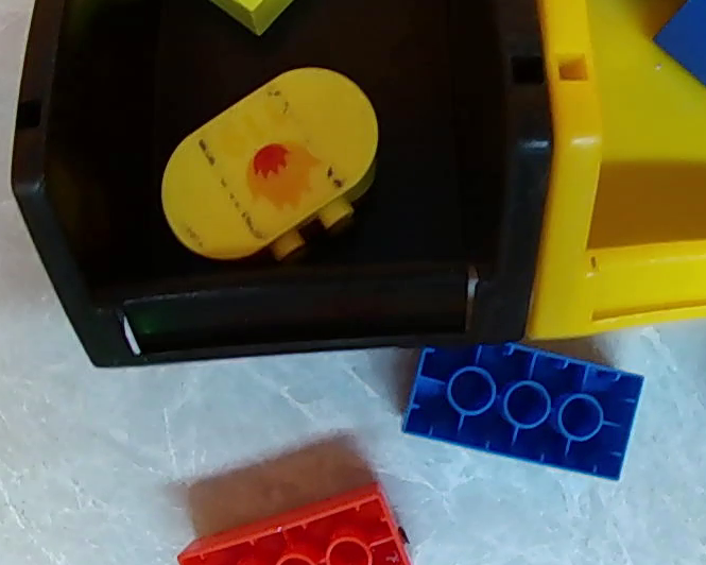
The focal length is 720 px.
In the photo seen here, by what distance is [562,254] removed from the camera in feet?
0.533

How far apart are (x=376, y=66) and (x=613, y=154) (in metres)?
0.082

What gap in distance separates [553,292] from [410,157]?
0.229ft

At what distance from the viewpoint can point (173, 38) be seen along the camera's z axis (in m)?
0.226

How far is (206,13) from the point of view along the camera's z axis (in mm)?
227

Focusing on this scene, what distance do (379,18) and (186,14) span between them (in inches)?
2.63

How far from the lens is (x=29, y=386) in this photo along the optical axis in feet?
0.724

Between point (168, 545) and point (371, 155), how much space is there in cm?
13.8

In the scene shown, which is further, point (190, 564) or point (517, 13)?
point (190, 564)

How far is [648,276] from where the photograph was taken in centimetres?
17.3

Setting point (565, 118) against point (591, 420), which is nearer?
point (565, 118)

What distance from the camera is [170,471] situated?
216 mm

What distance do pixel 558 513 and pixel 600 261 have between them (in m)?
0.088

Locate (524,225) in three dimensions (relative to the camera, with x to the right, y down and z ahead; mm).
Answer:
(38, -13, 157)

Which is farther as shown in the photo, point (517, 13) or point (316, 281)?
point (316, 281)

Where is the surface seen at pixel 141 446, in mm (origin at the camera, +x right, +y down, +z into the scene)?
(-69, 52, 217)

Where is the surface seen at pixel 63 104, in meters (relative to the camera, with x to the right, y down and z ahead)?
(-0.070, -0.041, 0.154)

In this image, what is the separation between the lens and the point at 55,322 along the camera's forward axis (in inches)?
8.76

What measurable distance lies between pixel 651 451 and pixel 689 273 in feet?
0.227

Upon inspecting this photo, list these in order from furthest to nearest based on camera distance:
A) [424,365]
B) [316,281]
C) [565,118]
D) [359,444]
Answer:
1. [359,444]
2. [424,365]
3. [316,281]
4. [565,118]

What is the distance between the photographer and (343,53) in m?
0.223

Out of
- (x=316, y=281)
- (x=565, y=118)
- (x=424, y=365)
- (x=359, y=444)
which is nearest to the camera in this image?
(x=565, y=118)

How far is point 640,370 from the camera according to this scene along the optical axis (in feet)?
0.701
